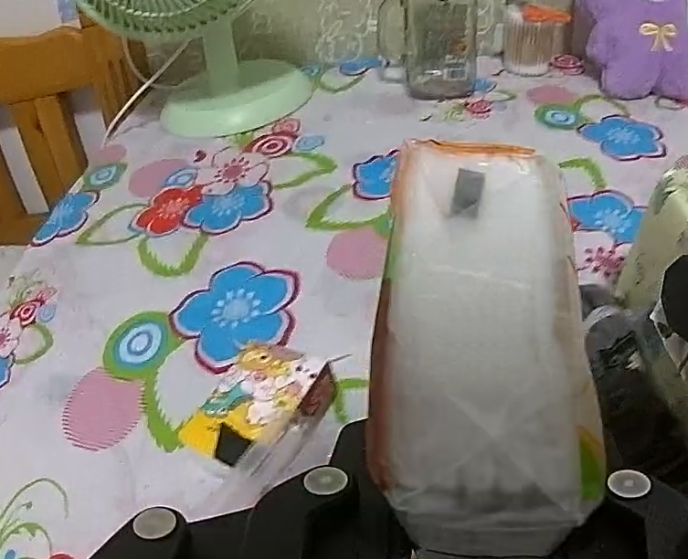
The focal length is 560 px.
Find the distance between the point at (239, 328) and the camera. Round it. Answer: Looks like 0.34 meters.
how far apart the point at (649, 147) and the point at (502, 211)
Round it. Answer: I'd say 0.46 meters.
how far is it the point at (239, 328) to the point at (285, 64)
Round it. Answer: approx 0.40 meters
